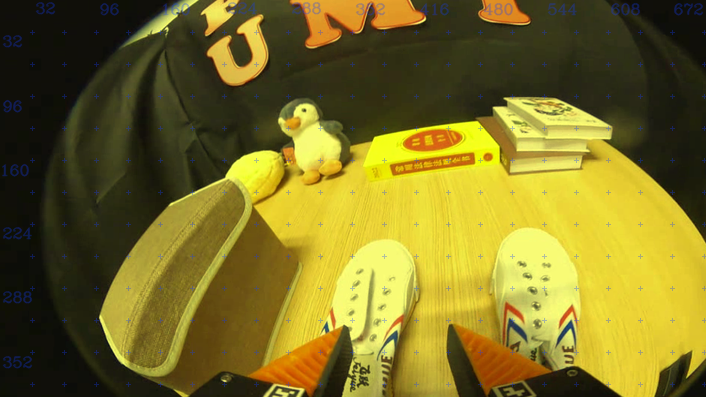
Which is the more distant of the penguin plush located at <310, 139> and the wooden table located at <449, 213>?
the penguin plush
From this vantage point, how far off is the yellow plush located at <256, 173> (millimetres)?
about 573 mm
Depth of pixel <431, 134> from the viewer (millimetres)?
about 536 mm
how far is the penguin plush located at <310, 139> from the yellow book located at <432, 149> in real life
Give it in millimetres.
about 273 mm
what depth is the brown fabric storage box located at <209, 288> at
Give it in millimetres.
about 189 mm
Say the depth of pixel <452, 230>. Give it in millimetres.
about 310 mm
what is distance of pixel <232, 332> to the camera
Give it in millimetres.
about 196 mm
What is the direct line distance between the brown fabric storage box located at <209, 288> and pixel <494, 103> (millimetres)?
about 791 mm
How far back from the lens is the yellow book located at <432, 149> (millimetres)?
about 462 mm
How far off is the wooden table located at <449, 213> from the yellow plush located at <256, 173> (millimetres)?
about 454 mm
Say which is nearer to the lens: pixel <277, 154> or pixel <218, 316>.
pixel <218, 316>
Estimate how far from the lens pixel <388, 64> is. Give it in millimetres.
about 621 mm
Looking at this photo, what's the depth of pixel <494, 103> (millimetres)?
about 589 mm
